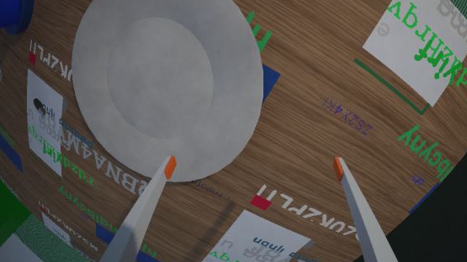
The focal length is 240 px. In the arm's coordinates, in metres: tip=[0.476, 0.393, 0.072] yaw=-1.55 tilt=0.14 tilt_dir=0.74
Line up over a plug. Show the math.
Plug: at (39, 107)
Where the gripper would land: (267, 107)
Gap right in the picture: about -0.343 m
Gap up in the picture: about 0.002 m
Picture right, in the arm's axes = (cos(yaw), sin(yaw)) = (cos(-1.55), sin(-1.55)) = (0.021, -1.000)
Picture up, in the arm's axes = (-sin(yaw), cos(yaw)) = (1.000, 0.021)
Move = gap right * picture right + gap up * picture up = -0.343 * (0.021, -1.000) + 0.002 * (1.000, 0.021) = (-0.005, 0.343) m
Target = tip + move = (0.476, 0.393) + (-0.005, 0.343) = (0.471, 0.736) m
Distance to move = sqrt((-0.005)^2 + 0.343^2) = 0.343 m
Lined up before moving (within 0.02 m)? 0.343 >= 0.02, so no
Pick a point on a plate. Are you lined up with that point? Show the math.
Plate: at (167, 73)
Where the gripper would land: (267, 107)
Gap right in the picture: about -0.097 m
Gap up in the picture: about 0.035 m
Picture right, in the arm's axes = (cos(yaw), sin(yaw)) = (cos(-1.55), sin(-1.55)) = (0.021, -1.000)
Picture up, in the arm's axes = (-sin(yaw), cos(yaw)) = (1.000, 0.021)
Move = gap right * picture right + gap up * picture up = -0.097 * (0.021, -1.000) + 0.035 * (1.000, 0.021) = (0.033, 0.098) m
Target = tip + move = (0.476, 0.393) + (0.033, 0.098) = (0.509, 0.491) m
Distance to move = sqrt(0.033^2 + 0.098^2) = 0.103 m
Lined up (within 0.02 m)? 0.103 >= 0.02, so no
